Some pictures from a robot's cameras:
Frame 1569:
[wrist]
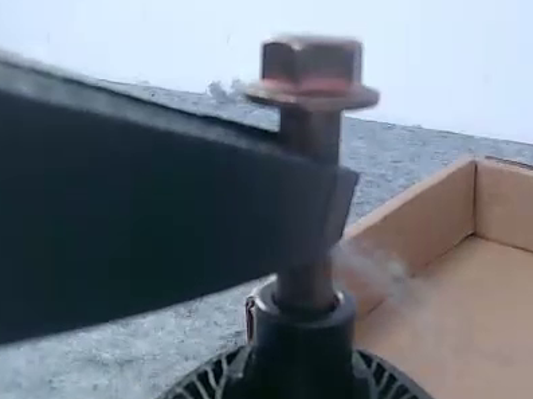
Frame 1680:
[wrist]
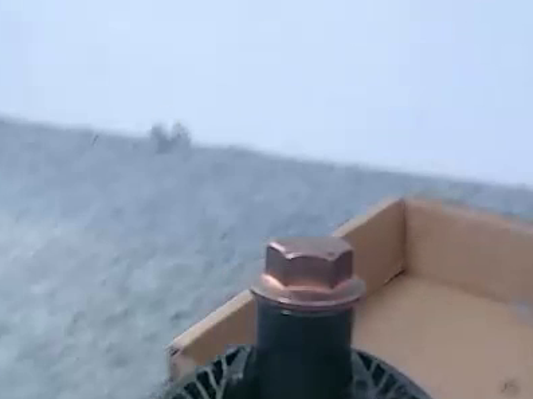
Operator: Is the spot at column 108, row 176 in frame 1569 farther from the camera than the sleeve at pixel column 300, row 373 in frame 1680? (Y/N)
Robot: N
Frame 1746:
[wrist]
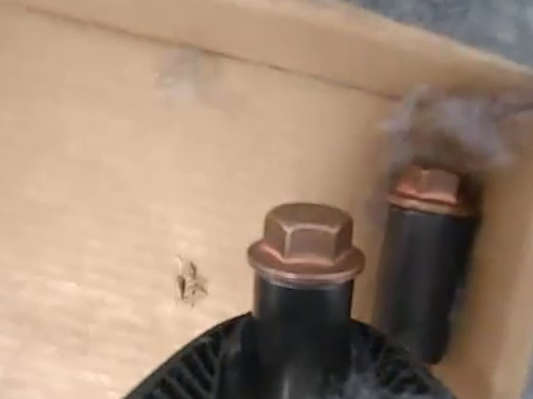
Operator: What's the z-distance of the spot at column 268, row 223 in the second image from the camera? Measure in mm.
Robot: ~376 millimetres
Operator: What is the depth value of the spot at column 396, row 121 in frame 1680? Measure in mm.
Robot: ~433 millimetres
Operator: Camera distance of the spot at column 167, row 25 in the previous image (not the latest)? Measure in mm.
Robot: ~499 millimetres
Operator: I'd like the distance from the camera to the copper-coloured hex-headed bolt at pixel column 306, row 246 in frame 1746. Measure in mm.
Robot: ~107 millimetres
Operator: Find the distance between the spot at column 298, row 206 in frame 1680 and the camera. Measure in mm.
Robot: ~397 millimetres
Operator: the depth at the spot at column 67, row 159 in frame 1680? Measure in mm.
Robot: ~505 millimetres
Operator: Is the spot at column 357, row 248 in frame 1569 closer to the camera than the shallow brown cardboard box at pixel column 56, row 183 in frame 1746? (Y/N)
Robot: N
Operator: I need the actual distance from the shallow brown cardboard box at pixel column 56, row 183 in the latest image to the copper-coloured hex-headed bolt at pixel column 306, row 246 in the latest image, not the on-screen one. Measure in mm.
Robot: ~83 millimetres
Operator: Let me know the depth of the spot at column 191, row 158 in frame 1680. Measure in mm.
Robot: ~495 millimetres
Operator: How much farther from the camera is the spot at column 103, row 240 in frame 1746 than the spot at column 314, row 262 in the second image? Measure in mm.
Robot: 55 millimetres
